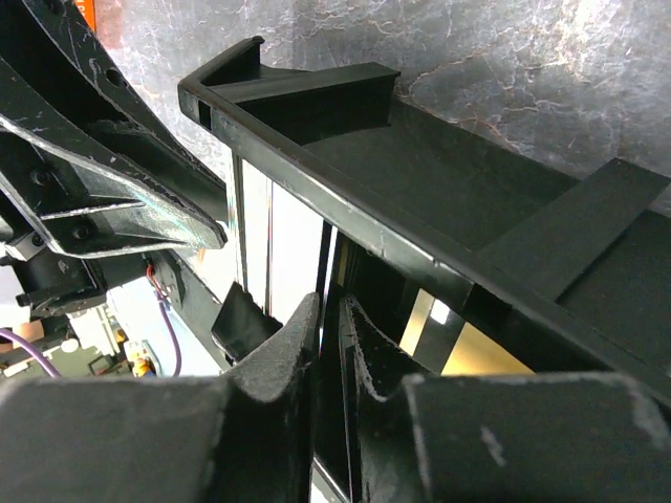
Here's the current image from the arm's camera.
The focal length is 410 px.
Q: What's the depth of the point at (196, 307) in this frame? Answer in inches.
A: 18.6 in
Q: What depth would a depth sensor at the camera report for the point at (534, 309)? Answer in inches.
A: 2.4 in
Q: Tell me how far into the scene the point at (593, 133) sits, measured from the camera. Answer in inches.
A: 4.5 in
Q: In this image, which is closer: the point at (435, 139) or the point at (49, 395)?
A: the point at (49, 395)
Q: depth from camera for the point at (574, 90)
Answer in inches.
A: 4.5 in
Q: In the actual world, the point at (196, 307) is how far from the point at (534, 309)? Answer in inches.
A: 17.9 in
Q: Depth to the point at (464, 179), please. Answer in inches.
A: 4.4 in
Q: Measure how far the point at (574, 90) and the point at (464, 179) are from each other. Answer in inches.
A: 1.6 in
